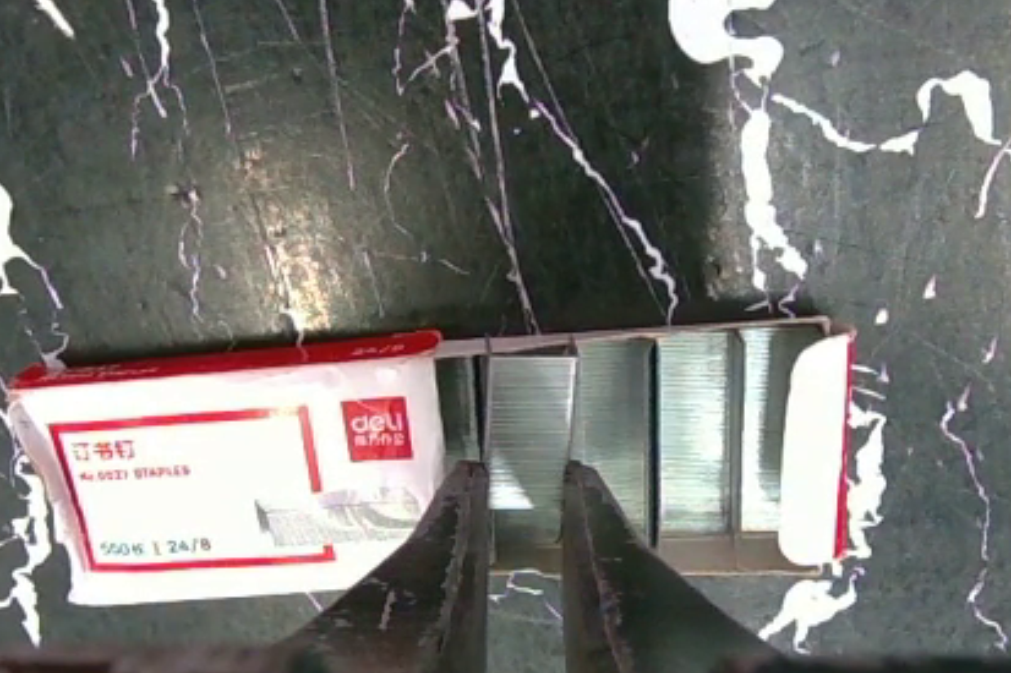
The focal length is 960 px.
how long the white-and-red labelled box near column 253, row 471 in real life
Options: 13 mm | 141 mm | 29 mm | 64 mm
64 mm
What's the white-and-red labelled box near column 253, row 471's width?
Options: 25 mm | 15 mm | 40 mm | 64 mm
40 mm
